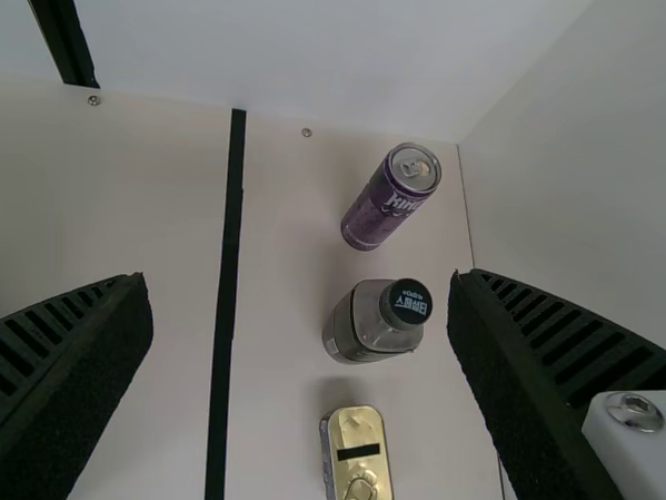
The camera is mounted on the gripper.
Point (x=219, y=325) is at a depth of 459 millimetres.
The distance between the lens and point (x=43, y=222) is 448 millimetres.
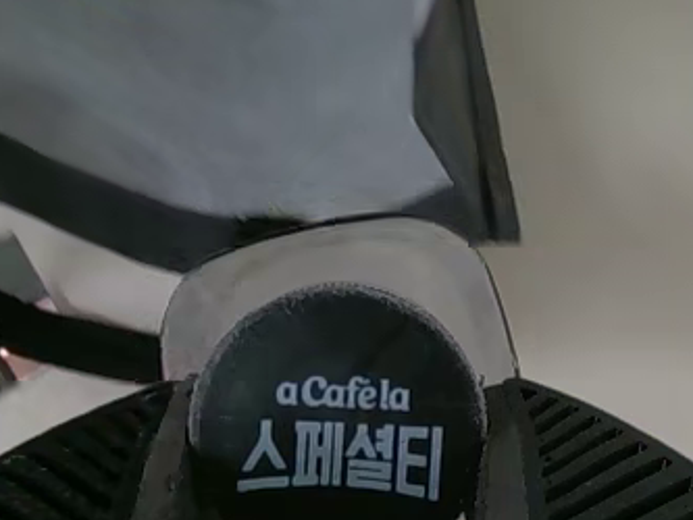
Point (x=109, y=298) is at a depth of 382 millimetres.
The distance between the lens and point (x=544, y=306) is 363 millimetres.
